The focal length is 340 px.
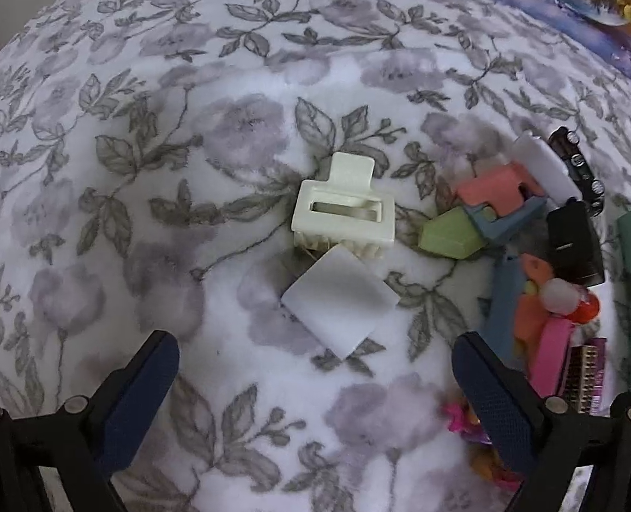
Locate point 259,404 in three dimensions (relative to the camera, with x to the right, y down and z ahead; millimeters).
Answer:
(-29, 79, 162)

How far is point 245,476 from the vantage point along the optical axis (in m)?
0.149

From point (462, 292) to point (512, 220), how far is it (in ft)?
0.183

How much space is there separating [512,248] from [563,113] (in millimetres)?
182

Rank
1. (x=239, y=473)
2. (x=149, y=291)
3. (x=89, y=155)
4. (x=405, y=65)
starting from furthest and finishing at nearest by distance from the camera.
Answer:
(x=405, y=65), (x=89, y=155), (x=149, y=291), (x=239, y=473)

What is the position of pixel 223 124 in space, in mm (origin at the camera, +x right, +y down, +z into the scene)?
(-64, -91, 213)

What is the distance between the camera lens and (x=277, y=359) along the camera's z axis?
0.170 meters

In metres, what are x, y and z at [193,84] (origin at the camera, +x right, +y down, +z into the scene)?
(-0.095, -0.133, 0.224)

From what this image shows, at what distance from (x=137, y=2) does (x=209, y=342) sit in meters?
0.398

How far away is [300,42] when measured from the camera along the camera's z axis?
246 mm

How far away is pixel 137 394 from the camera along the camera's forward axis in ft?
0.259

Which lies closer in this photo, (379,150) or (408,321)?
(408,321)

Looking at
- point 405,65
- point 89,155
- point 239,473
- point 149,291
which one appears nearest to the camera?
point 239,473

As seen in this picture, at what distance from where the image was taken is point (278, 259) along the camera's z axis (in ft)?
0.614

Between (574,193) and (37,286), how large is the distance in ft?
1.192

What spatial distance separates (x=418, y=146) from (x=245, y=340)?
0.168 metres

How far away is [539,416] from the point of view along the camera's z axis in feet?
0.205

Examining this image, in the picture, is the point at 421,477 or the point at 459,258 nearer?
the point at 421,477

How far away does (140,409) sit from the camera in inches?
3.11

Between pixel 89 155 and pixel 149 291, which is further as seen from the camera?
pixel 89 155

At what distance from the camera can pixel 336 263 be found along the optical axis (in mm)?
161

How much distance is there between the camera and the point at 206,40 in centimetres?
24.5

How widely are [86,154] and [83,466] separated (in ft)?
0.774
